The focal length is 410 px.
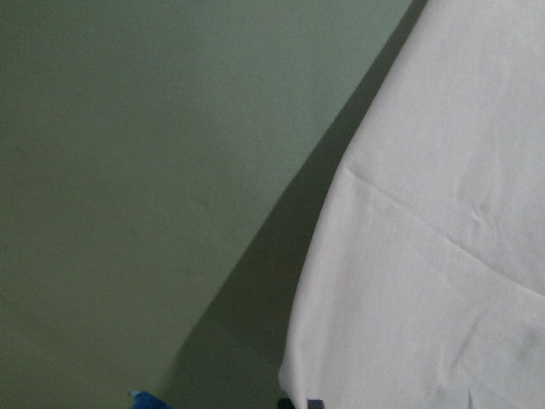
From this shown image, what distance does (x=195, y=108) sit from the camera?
19.6 cm

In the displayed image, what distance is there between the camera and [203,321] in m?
0.194

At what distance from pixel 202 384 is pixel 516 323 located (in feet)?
0.538

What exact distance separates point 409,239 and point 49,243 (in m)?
0.172

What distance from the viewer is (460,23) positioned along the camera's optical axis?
0.213 metres

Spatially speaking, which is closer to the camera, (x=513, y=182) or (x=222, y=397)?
(x=222, y=397)

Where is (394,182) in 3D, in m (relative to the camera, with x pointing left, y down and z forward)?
(-0.062, -0.011, 0.206)

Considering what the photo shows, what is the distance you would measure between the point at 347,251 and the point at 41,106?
15.9cm

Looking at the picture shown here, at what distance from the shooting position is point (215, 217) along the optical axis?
196mm

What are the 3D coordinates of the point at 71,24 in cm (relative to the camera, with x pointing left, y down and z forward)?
(9.4, -8.4, 19.0)

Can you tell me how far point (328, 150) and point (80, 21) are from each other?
0.133 metres

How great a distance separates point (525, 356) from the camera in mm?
212

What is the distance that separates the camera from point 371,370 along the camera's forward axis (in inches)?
7.68

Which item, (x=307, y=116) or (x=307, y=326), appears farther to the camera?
(x=307, y=116)

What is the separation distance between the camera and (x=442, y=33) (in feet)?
0.695

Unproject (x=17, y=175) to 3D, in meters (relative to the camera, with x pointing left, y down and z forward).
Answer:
(0.117, -0.013, 0.186)

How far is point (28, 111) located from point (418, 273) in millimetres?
202

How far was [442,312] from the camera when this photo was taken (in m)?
0.206

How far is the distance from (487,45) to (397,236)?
0.113 meters

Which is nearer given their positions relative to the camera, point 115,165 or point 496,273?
point 115,165

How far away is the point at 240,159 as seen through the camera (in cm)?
19.8
